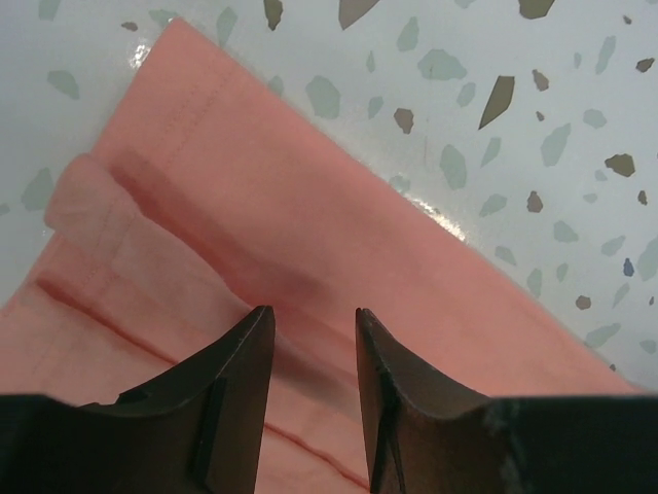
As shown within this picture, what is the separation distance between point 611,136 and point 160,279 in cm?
22.0

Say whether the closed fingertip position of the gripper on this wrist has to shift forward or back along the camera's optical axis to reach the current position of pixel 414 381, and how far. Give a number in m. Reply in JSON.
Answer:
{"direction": "back", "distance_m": 0.068}

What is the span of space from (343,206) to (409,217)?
3.0 cm

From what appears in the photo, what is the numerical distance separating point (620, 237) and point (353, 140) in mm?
154

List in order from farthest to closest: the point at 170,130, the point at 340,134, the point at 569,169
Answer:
the point at 569,169 → the point at 340,134 → the point at 170,130

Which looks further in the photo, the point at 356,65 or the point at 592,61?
the point at 592,61

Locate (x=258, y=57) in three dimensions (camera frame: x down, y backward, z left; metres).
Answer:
(-0.075, -0.155, 0.030)

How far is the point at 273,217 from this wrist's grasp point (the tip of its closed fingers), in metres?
0.044

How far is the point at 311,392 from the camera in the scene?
18.5 centimetres

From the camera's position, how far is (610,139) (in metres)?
0.196

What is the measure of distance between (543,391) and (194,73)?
0.220m

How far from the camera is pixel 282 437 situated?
18.7cm

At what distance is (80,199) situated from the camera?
14.0 centimetres

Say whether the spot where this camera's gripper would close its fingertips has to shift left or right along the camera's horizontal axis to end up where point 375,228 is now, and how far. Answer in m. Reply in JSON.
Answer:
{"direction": "right", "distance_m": 0.025}

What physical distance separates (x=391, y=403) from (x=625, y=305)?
0.712ft

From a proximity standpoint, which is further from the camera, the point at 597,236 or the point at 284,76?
the point at 597,236

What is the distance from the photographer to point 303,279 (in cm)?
17.2

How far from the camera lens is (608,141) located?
0.644 ft

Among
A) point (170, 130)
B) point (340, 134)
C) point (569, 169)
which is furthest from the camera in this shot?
point (569, 169)

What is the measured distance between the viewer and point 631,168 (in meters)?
0.203

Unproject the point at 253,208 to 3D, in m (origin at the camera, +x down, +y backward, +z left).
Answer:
(-0.017, -0.161, 0.033)

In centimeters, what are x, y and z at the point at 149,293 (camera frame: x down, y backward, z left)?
(1.7, -16.0, 7.5)

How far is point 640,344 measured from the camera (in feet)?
0.750

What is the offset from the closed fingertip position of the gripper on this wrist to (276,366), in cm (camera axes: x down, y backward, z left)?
(2.7, -3.0, 1.8)

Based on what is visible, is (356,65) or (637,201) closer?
(356,65)

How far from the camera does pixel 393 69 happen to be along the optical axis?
16.7cm
